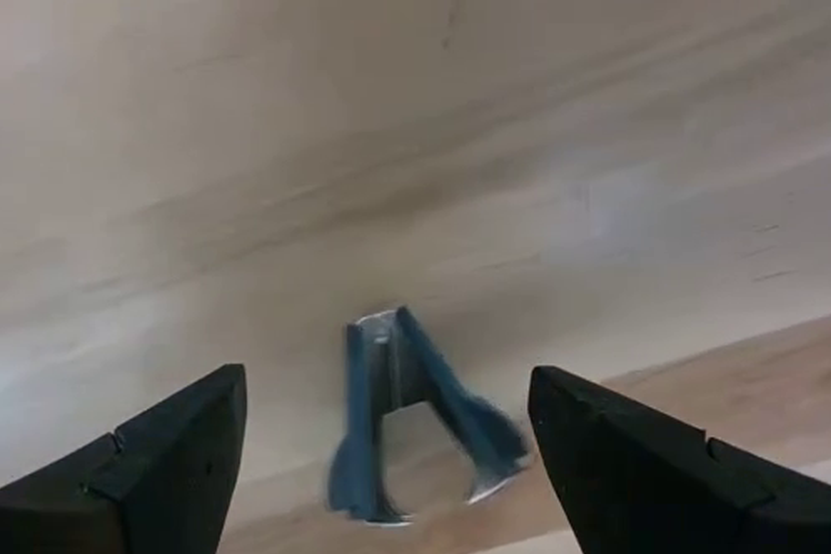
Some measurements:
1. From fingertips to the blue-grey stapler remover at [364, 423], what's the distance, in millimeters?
37 mm, roughly.
